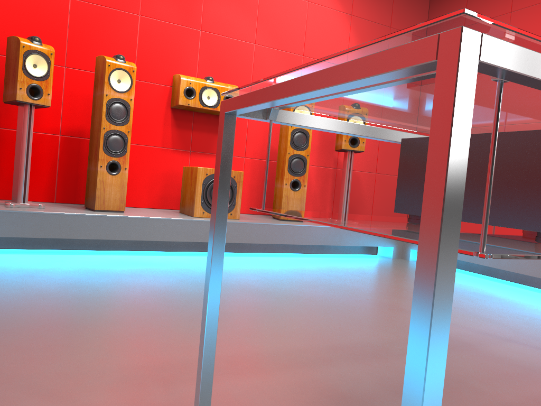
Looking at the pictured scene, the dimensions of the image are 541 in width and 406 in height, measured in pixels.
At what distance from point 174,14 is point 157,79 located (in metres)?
0.55

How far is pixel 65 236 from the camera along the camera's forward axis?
2785 mm

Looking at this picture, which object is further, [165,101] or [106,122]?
[165,101]

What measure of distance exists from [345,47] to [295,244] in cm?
216

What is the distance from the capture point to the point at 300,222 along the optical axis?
383cm

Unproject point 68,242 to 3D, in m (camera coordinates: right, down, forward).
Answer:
(-1.28, 0.25, 2.98)

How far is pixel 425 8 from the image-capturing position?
5.00 meters

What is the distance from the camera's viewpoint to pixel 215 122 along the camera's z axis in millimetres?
4001

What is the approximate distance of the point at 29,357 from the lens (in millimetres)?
1275

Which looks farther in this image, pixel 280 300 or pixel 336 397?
pixel 280 300

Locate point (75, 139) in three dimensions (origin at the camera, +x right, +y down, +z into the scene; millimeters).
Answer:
(-1457, -475, 3497)

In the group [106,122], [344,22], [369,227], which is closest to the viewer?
[369,227]

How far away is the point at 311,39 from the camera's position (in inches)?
172

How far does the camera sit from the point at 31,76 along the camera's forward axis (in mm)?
2844

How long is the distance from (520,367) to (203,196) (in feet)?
7.54

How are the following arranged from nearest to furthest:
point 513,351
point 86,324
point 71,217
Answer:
point 86,324
point 513,351
point 71,217

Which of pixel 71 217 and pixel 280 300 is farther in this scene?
pixel 71 217

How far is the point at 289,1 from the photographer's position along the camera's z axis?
4.24 m

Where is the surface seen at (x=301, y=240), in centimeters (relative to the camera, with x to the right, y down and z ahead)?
(24, 29, 356)

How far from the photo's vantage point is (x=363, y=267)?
11.1 feet

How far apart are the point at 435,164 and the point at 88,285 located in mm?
2013

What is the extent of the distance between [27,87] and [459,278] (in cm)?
308

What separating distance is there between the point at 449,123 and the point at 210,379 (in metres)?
0.68
